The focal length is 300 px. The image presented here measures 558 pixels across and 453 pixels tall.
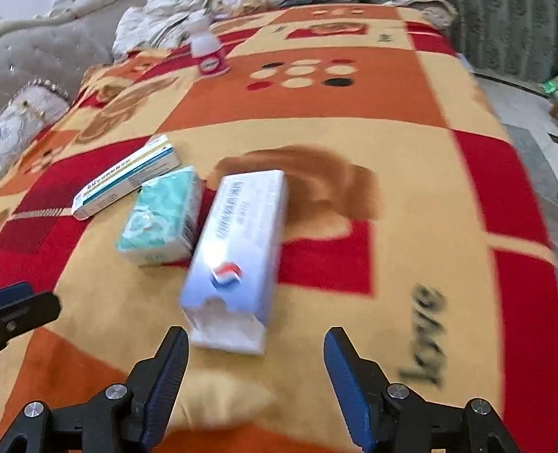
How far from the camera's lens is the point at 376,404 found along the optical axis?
68 millimetres

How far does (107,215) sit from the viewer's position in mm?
258

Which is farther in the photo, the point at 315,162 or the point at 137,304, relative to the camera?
the point at 315,162

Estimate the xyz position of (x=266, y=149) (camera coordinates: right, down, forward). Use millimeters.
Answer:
(-10, -71, 264)

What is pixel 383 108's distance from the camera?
0.278 metres

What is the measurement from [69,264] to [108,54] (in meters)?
1.627

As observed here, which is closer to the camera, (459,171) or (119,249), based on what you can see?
(119,249)

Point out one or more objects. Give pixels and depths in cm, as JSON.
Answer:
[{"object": "crumpled yellowish wad", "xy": [229, 398], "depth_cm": 12.1}, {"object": "teal tissue pack", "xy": [163, 218], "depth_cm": 19.0}, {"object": "pale blue carton", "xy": [237, 254], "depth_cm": 17.1}]

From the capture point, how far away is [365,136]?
25.1cm

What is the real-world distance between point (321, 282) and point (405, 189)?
9.8 cm

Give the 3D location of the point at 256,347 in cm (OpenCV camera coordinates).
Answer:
(-1.2, 6.4, 14.7)

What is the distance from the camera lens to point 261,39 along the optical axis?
54.2 centimetres

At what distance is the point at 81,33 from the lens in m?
1.066

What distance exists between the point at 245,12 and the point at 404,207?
1.447m

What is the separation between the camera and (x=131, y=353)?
6.27 inches

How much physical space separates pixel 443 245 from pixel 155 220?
0.191 metres

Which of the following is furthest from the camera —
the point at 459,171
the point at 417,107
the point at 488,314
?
the point at 417,107

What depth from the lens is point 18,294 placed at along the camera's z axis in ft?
0.512
